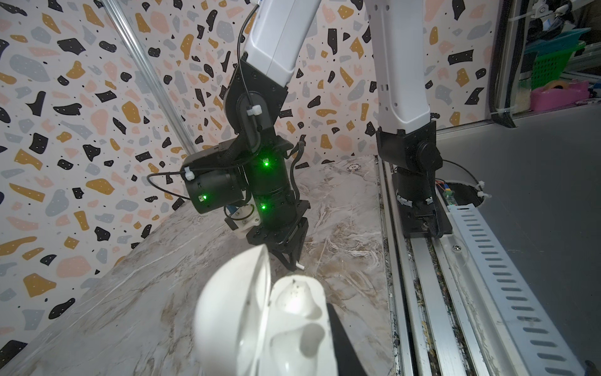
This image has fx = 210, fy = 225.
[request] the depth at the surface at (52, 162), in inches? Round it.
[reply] Approx. 20in
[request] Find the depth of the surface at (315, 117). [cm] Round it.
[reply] Approx. 71cm
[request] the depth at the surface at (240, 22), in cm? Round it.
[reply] Approx. 63cm
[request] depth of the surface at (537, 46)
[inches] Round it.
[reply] Approx. 21in
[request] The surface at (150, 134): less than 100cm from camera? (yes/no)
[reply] Yes
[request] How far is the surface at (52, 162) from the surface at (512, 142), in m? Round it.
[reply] Approx. 1.09m
